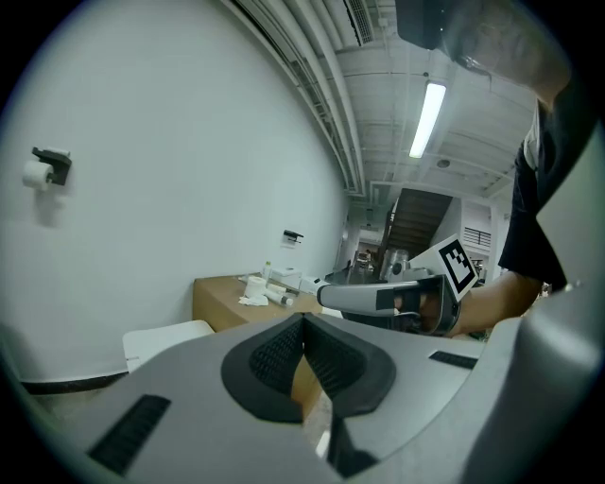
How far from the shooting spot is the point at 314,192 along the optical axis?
190.7cm

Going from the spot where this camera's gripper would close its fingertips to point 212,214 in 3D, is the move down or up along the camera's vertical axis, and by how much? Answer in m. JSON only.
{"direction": "up", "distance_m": 0.226}

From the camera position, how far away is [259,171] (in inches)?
39.78

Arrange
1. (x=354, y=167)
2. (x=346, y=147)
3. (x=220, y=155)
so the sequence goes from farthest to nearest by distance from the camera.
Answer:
1. (x=354, y=167)
2. (x=346, y=147)
3. (x=220, y=155)

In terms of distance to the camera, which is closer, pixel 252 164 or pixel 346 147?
pixel 252 164

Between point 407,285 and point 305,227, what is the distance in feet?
5.799

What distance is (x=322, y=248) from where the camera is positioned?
2.638m

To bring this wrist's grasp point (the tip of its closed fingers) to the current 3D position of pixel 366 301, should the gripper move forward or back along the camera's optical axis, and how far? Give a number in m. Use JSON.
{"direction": "forward", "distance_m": 0.024}

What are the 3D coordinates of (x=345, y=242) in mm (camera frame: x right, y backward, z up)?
(1367, -4146, 20)

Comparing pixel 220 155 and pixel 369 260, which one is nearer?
pixel 220 155

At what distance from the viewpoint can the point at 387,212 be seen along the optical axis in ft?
12.586

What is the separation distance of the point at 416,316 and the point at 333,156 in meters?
2.746

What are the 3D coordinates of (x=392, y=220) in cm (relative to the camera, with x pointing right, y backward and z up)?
(249.4, -342.1, 60.2)

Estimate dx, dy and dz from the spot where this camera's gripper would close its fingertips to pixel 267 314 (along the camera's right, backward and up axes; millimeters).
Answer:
(-154, -490, -268)

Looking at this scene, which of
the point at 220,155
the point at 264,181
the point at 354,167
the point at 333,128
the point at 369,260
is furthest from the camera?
the point at 369,260

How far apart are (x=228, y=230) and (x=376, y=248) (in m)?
4.190

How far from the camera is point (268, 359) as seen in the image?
66 mm

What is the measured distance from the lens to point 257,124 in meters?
0.866

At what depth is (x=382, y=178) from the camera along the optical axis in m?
2.709

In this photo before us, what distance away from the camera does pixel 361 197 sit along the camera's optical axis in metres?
3.661

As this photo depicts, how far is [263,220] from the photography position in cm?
116.8

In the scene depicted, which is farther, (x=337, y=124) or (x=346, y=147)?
(x=346, y=147)

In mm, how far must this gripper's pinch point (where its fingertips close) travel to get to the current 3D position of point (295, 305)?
712

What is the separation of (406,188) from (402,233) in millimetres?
1424

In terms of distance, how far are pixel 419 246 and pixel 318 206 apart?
3.364 meters

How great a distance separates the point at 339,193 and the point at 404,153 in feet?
4.874

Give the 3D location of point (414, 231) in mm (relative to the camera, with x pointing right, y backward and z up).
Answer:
(3103, -3260, 326)
